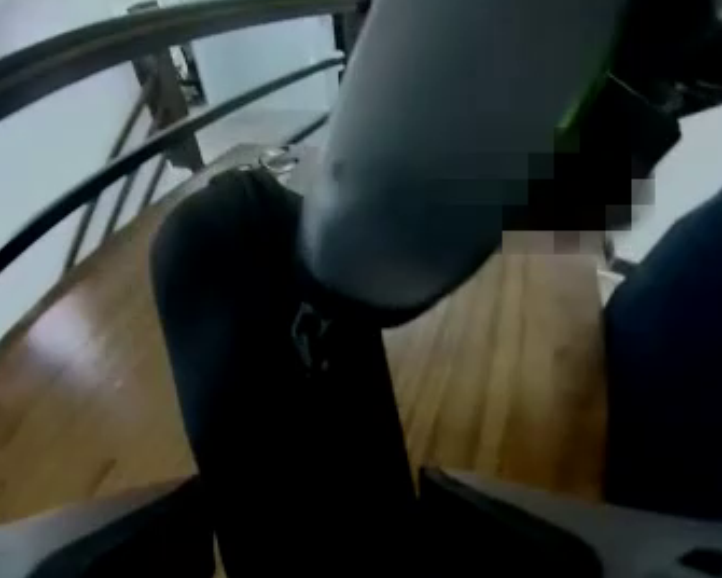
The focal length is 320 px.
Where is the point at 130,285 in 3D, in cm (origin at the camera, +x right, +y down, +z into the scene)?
(-25.5, -0.8, 30.8)

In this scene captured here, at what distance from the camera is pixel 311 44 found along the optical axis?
3.04 meters

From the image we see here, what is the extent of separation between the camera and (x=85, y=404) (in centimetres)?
20.2

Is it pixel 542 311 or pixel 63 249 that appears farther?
pixel 63 249

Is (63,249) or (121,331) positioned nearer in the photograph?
(121,331)

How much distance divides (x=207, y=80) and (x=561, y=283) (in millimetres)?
4439

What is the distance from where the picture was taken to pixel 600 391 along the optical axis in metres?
0.22

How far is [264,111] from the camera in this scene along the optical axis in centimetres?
370.5

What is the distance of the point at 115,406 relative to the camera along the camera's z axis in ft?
0.67

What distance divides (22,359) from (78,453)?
16.9 cm

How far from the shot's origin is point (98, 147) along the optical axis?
4.889 ft

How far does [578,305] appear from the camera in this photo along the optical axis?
0.28 meters

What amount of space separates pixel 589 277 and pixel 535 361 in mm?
138

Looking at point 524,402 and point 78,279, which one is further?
point 78,279

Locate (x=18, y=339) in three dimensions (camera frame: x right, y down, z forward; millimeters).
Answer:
(-393, 51, 251)

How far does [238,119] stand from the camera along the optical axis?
3453 mm

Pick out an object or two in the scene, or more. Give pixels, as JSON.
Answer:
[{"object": "glasses case", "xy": [283, 417]}]

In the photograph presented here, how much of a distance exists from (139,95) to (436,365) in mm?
2430
